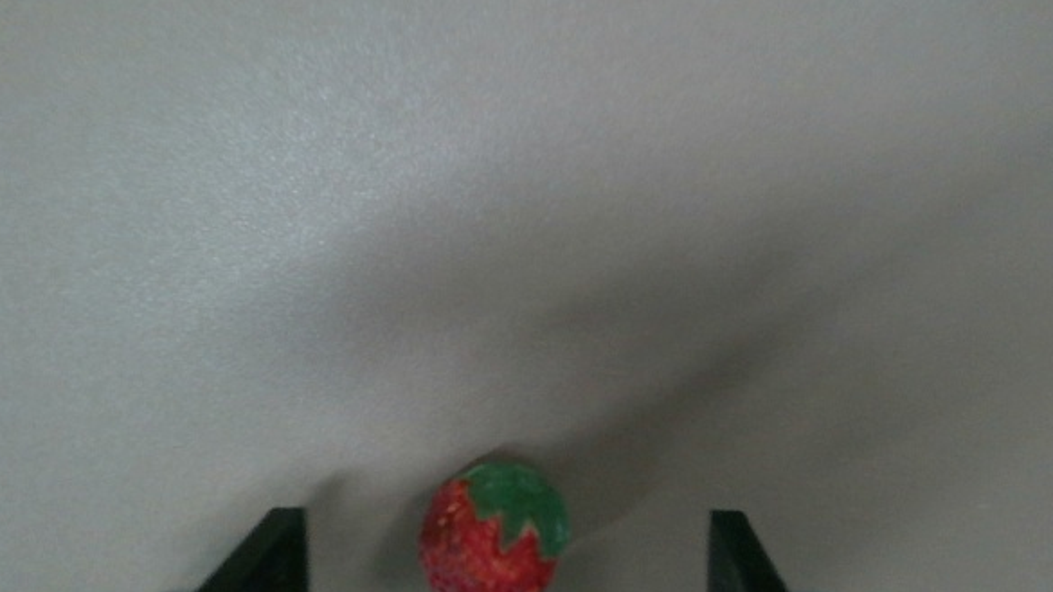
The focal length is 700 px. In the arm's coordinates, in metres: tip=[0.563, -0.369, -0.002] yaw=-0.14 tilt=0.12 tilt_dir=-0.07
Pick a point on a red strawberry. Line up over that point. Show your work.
Red strawberry: at (494, 538)
Where the gripper would land: (509, 526)
Error right in the picture: about -0.004 m
Error up in the picture: about 0.004 m
Picture right, in the arm's axes = (cos(yaw), sin(yaw)) = (cos(-0.14), sin(-0.14)) = (0.990, -0.140)
Picture up, in the arm's axes = (-sin(yaw), cos(yaw)) = (0.140, 0.990)
Move = error right * picture right + error up * picture up = -0.004 * (0.990, -0.140) + 0.004 * (0.140, 0.990) = (-0.003, 0.005) m
Goal = tip + move = (0.563, -0.369) + (-0.003, 0.005) = (0.560, -0.364) m
Length of the move = sqrt((-0.003)^2 + 0.005^2) = 0.006 m
Lined up already (within 0.02 m)? 0.006 < 0.02, so yes
